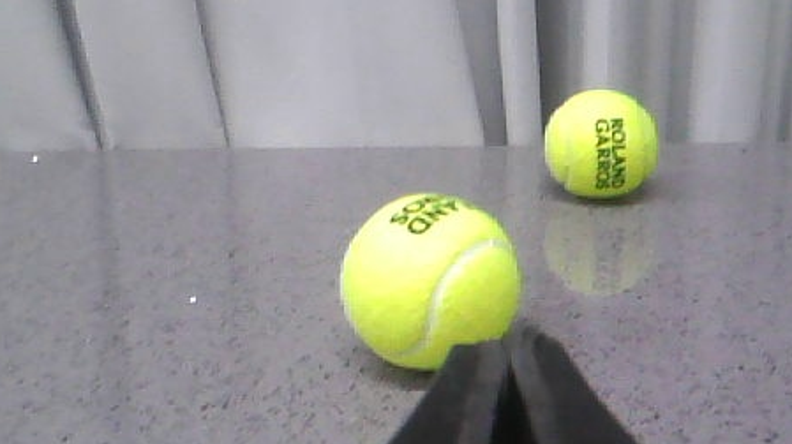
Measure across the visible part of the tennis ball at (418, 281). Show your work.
Real size ~ 6.8 cm
Endpoints: (347, 316), (509, 238)
Apparent size = sqrt((509 - 347)**2 + (316 - 238)**2) = 180 px
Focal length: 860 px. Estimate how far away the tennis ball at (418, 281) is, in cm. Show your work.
Distance from the camera = focal length * real size / apparent size = 860 * 6.8 / 180 = 32.5 cm
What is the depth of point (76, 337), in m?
0.378
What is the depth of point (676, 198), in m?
0.535
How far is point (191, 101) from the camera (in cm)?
66.5
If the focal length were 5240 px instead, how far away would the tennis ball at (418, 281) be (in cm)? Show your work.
Distance from the camera = focal length * real size / apparent size = 5240 * 6.8 / 180 = 198.0 cm
